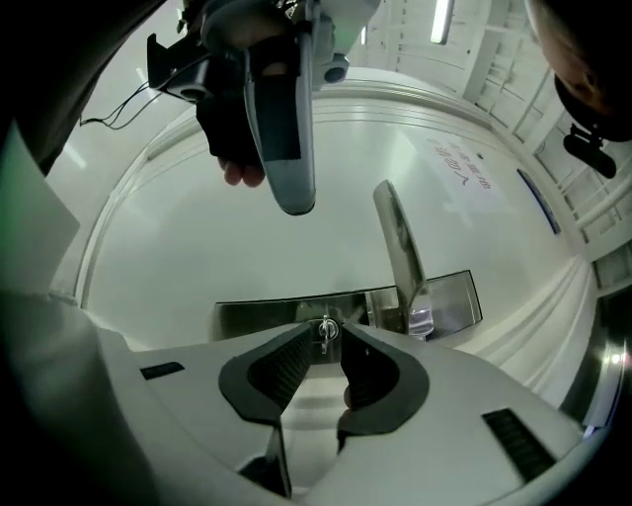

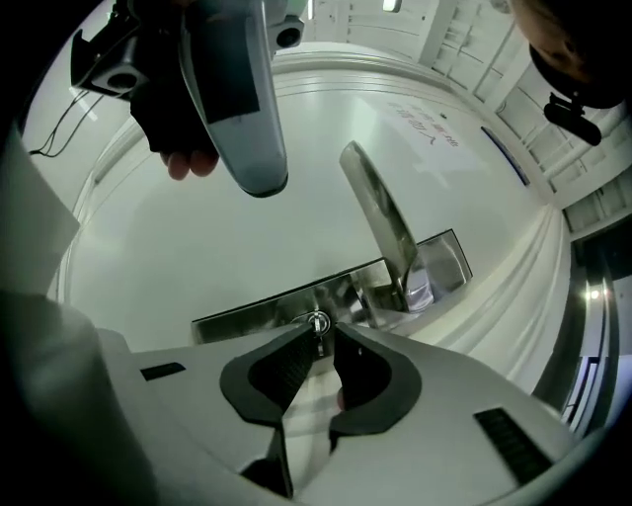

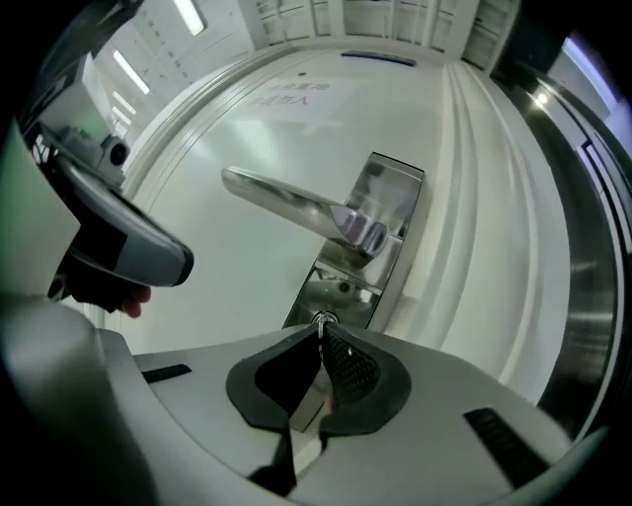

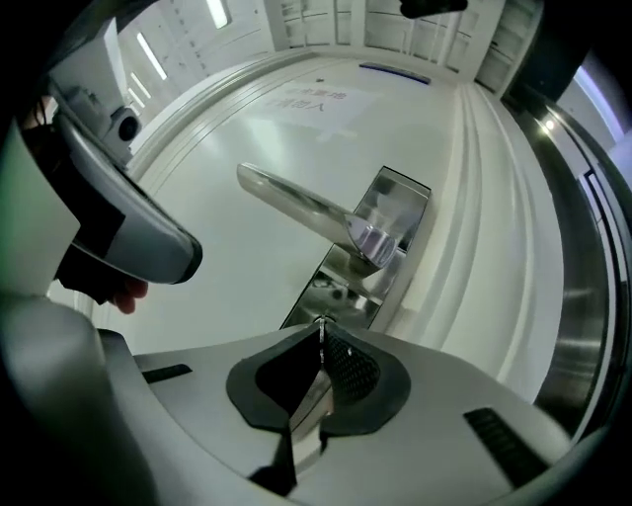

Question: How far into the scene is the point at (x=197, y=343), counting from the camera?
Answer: 5.4 inches.

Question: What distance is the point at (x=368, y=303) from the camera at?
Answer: 4.7 inches.

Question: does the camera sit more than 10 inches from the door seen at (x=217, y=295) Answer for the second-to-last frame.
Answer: No.

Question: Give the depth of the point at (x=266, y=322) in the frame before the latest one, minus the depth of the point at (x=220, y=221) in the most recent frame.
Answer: -1.5 inches.

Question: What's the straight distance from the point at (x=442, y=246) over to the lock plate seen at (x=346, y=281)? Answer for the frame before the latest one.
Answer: 3.3 inches.

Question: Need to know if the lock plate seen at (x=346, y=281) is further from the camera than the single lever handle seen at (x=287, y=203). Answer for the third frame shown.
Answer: Yes.

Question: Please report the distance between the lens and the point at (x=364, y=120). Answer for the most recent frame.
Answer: 8.1 inches.

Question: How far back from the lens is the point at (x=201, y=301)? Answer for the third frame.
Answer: 6.1 inches.

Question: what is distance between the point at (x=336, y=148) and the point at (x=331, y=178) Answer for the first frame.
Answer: 3.5 inches.

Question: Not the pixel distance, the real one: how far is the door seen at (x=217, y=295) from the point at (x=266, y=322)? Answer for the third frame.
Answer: 2.8 inches.

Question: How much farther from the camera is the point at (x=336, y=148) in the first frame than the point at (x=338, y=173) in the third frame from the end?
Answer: 3.0 inches.

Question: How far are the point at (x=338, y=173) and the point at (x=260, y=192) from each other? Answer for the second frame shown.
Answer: 5.7 inches.

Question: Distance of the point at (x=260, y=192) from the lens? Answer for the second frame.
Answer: 2.5 inches.

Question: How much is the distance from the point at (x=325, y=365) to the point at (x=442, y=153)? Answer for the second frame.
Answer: 14.8 inches.

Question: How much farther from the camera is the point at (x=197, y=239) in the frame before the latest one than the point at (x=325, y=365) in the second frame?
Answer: 2.3 inches.

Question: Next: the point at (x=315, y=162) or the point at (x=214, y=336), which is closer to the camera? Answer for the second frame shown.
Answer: The point at (x=214, y=336).

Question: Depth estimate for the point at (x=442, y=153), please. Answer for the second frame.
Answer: 7.9 inches.

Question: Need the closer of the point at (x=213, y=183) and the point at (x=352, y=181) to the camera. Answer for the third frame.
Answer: The point at (x=352, y=181).

